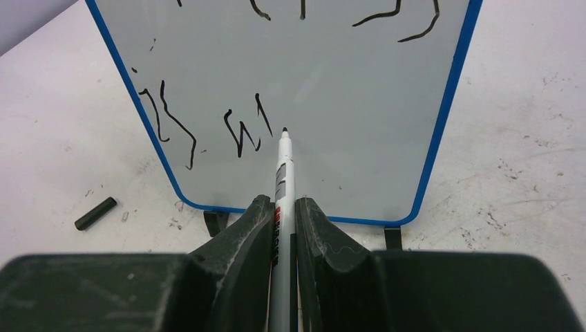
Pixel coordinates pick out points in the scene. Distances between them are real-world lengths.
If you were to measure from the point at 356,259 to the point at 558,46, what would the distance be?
447 mm

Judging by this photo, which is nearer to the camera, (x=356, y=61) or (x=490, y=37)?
(x=356, y=61)

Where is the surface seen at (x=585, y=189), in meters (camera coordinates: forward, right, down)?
(0.263, 0.262, 0.022)

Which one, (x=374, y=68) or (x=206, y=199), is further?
(x=206, y=199)

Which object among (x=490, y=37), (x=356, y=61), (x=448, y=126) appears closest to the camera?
(x=356, y=61)

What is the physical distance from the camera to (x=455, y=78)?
0.535 feet

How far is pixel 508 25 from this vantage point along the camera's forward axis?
0.38 metres

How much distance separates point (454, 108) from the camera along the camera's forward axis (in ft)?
1.07

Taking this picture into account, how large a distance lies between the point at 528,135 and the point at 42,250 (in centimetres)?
50.7

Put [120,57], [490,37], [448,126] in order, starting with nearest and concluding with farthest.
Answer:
1. [120,57]
2. [448,126]
3. [490,37]

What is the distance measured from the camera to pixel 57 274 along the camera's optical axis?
3.0cm

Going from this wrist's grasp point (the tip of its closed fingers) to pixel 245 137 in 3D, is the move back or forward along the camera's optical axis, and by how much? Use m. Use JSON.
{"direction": "forward", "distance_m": 0.070}

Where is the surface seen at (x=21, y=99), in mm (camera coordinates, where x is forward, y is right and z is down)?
(435, -395, -96)

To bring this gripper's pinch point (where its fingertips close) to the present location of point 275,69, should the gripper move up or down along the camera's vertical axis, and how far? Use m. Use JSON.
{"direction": "up", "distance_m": 0.076}

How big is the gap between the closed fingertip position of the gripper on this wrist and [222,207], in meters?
0.14

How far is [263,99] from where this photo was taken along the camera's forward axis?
0.20 m

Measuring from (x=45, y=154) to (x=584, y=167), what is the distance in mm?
587

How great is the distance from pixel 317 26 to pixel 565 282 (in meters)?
0.27

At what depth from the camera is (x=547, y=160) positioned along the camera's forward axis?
282 mm

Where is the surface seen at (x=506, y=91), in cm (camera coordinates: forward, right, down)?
(33.0, 24.0, -8.2)

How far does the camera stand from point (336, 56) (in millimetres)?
168

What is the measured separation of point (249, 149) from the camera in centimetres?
22.6

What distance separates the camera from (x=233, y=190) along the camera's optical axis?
26.1 centimetres

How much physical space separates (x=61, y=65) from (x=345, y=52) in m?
0.51

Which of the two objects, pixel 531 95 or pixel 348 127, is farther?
pixel 531 95

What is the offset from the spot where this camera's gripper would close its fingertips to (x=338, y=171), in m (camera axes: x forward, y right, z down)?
(0.075, 0.038, -0.014)

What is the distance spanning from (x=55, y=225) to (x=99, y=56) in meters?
0.28
